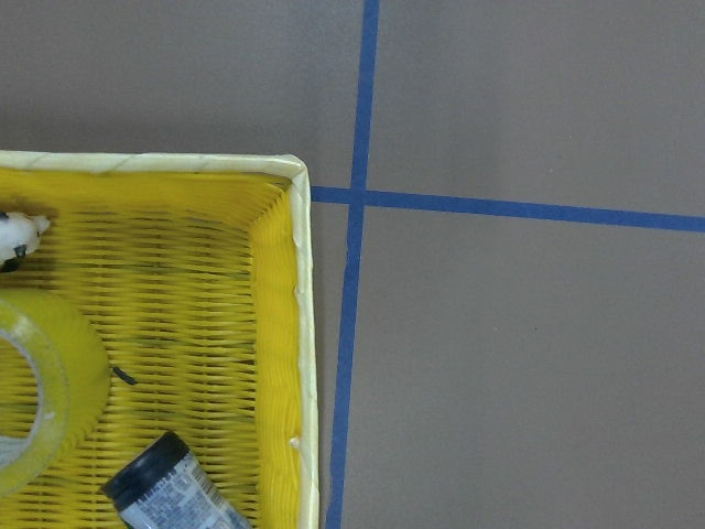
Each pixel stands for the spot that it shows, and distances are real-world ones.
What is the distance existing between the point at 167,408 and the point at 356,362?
0.12 m

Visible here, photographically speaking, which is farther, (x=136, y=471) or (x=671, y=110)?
(x=671, y=110)

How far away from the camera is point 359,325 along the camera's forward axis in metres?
0.33

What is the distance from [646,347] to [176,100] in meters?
0.35

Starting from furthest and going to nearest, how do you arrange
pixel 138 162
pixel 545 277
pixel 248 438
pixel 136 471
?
1. pixel 545 277
2. pixel 248 438
3. pixel 136 471
4. pixel 138 162

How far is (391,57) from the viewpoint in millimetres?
336

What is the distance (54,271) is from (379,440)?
0.23 meters

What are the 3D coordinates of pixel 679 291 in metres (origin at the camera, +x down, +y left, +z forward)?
(0.020, -0.222, 0.344)

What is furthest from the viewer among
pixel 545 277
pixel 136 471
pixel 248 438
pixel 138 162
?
pixel 545 277

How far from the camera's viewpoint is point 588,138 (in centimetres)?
34.2

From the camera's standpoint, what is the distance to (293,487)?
10.68 inches

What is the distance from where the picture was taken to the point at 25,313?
0.27m

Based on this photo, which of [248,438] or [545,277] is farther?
[545,277]

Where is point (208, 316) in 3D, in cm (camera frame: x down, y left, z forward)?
(3.4, 9.0, 31.7)

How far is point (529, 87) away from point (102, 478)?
0.37 metres

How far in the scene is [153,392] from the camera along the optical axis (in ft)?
1.04

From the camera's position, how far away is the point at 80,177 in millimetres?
263

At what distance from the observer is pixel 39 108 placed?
325mm

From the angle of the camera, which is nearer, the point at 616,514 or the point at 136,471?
the point at 136,471

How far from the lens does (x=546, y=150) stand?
0.34 metres

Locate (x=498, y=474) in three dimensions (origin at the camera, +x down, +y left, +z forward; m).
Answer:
(0.140, -0.097, 0.336)

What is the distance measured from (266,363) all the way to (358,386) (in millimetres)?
66

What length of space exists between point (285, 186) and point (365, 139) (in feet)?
0.30
